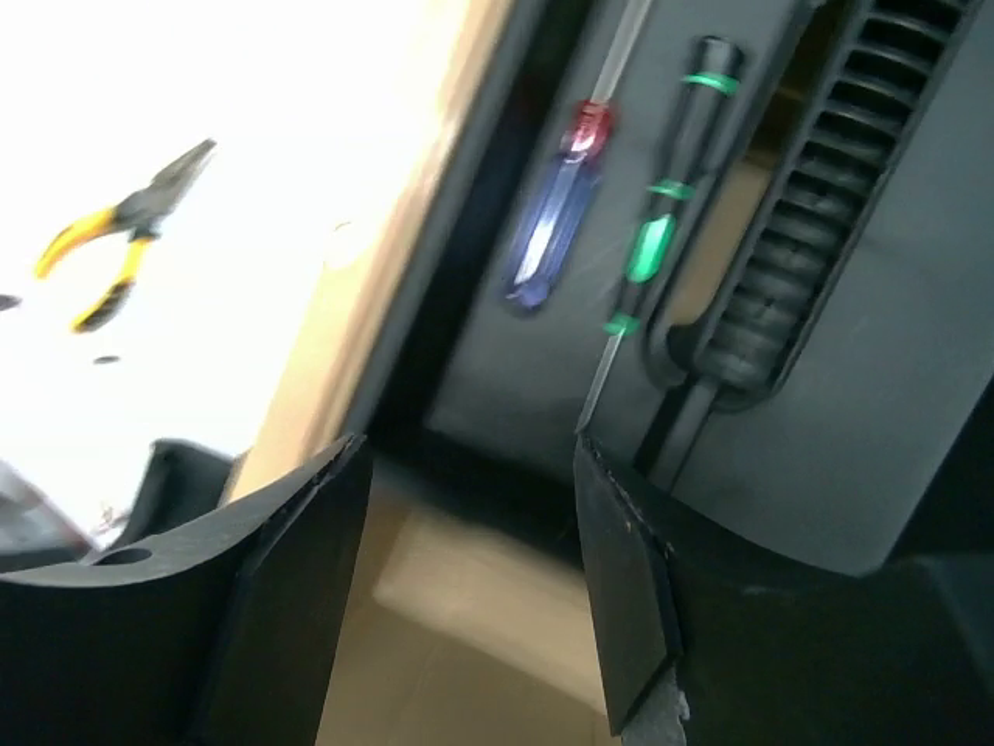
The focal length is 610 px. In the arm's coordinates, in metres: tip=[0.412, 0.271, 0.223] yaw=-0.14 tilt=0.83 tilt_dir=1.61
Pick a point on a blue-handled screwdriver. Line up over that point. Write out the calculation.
Blue-handled screwdriver: pixel (544, 237)
Spot straight below the gripper: (521, 411)
Error right in the image ≈ 0.008 m
Error up in the image ≈ 0.063 m
Image right, in the arm's axes = (cos(yaw), sin(yaw)) = (cos(-0.14), sin(-0.14)) = (0.990, -0.140)
Image up, in the arm's axes = (-sin(yaw), cos(yaw)) = (0.140, 0.990)
Move = error right * image right + error up * image up = 0.008 * (0.990, -0.140) + 0.063 * (0.140, 0.990) = (0.017, 0.061) m
Goal = tip + move = (0.412, 0.271) + (0.017, 0.061) = (0.429, 0.332) m
Distance to move = sqrt(0.017^2 + 0.061^2) = 0.063 m
Lined up before the move (within 0.02 m)? 0.063 >= 0.02, so no
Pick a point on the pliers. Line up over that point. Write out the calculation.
Pliers: pixel (140, 216)
Spot straight below the gripper: (521, 411)
Error right in the image ≈ -0.259 m
Error up in the image ≈ 0.101 m
Image right, in the arm's axes = (cos(yaw), sin(yaw)) = (cos(-0.14), sin(-0.14)) = (0.990, -0.140)
Image up, in the arm's axes = (-sin(yaw), cos(yaw)) = (0.140, 0.990)
Move = error right * image right + error up * image up = -0.259 * (0.990, -0.140) + 0.101 * (0.140, 0.990) = (-0.242, 0.136) m
Goal = tip + move = (0.412, 0.271) + (-0.242, 0.136) = (0.170, 0.407) m
Distance to move = sqrt((-0.242)^2 + 0.136^2) = 0.278 m
Lined up before the move (within 0.02 m)? 0.278 >= 0.02, so no
